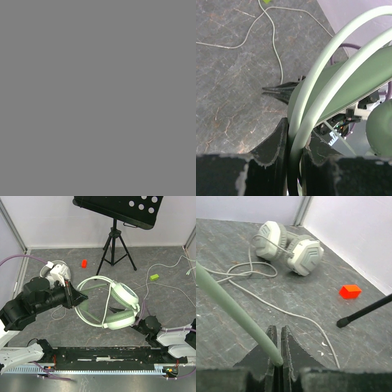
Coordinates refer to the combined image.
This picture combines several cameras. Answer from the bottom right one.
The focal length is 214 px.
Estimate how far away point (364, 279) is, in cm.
68.0
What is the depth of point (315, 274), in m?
0.60
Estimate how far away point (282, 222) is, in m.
0.89
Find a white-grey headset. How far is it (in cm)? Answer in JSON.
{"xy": [291, 243], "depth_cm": 48.6}
